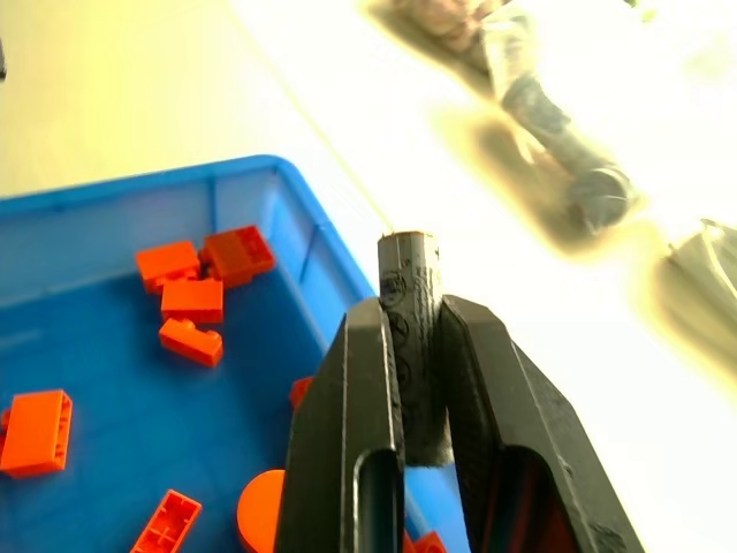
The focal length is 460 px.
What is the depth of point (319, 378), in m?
0.069
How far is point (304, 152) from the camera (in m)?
0.344
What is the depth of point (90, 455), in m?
0.190
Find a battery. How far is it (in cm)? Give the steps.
Pixel: (412, 335)
Endpoints: (406, 232), (422, 465)
Apparent size = sqrt((422 - 406)**2 + (465 - 232)**2) = 234 px
Real size ~ 4.7 cm
Depth = focal length * real size / apparent size = 460 * 4.7 / 234 = 9.2 cm
